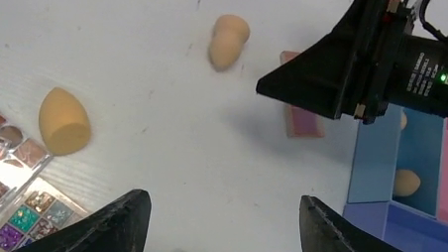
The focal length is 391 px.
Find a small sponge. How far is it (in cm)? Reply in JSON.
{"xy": [406, 181], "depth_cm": 45.5}
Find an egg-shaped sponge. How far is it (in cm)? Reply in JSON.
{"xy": [65, 122], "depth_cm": 31.8}
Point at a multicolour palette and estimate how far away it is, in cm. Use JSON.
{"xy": [31, 218], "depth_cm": 32.8}
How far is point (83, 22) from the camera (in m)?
0.373
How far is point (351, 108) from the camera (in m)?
0.301
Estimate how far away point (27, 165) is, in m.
0.332
